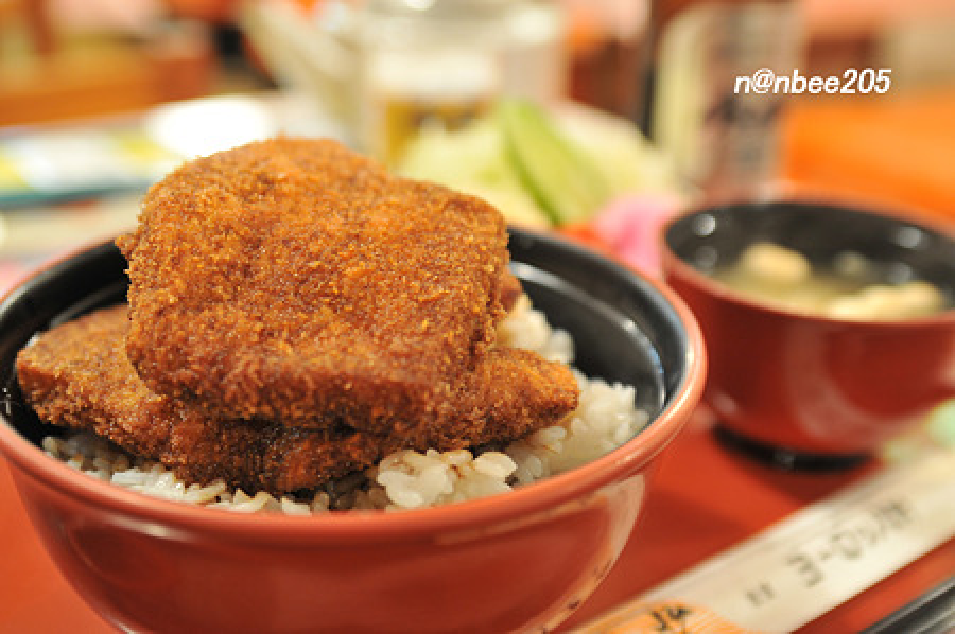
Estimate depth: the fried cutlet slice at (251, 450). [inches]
9.7 inches
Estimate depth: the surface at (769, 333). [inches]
12.5 inches
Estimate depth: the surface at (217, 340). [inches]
9.2 inches
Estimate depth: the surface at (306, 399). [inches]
8.9 inches
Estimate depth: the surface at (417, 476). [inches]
9.4 inches
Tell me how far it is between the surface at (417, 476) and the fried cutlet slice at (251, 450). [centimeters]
3.5 centimeters
